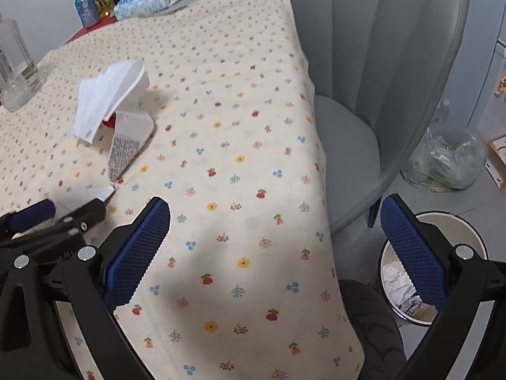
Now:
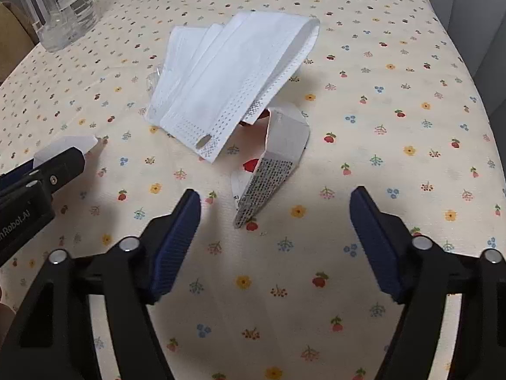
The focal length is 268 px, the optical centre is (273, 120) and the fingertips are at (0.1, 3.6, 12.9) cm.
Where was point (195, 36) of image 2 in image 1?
[91, 83]
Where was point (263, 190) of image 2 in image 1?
[121, 157]
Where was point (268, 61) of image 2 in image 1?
[115, 89]
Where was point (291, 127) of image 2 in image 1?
[135, 122]
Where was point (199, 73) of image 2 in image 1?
[91, 102]
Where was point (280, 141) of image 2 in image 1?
[127, 129]
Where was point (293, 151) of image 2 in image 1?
[138, 135]
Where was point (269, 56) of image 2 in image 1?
[116, 86]
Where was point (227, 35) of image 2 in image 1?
[103, 79]
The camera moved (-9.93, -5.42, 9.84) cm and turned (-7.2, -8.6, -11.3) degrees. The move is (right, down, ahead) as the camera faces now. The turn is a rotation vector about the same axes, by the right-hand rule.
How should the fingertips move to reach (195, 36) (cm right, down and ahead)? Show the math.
In image 1: (91, 83)
Lens distortion: too large to triangulate
Depth ≈ 16.9 cm
Right of the camera ≈ -5.3 cm
Down from the camera ≈ -5.7 cm
From the fingertips = (right, down, depth) - fingertips = (-5.3, -5.7, 16.9) - (0.1, 3.6, 12.9) = (-5.4, -9.3, 4.0) cm
Between the fingers? no
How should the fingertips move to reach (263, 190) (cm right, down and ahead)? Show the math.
In image 1: (121, 157)
Lens distortion: too large to triangulate
Depth ≈ 13.2 cm
Right of the camera = (x - centre x) × depth / focal length = (263 - 273) × 13.2 / 268 = -0.5 cm
Down from the camera = (y - centre y) × depth / focal length = (190 - 120) × 13.2 / 268 = 3.4 cm
From the fingertips = (right, down, depth) - fingertips = (-0.5, 3.4, 13.2) - (0.1, 3.6, 12.9) = (-0.6, -0.2, 0.3) cm
Between the fingers? yes
